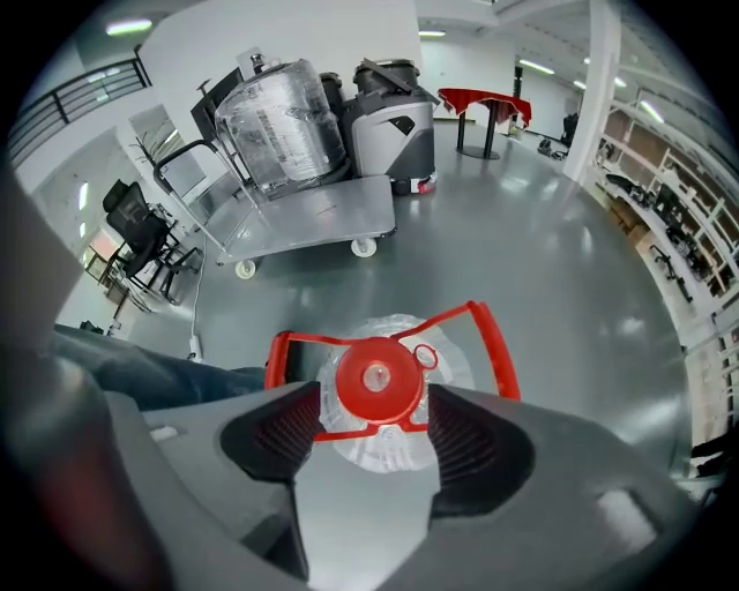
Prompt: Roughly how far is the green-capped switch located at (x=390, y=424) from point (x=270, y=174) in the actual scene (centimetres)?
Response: I can't spot any green-capped switch.

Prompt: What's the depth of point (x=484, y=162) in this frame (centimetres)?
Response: About 140.8 cm

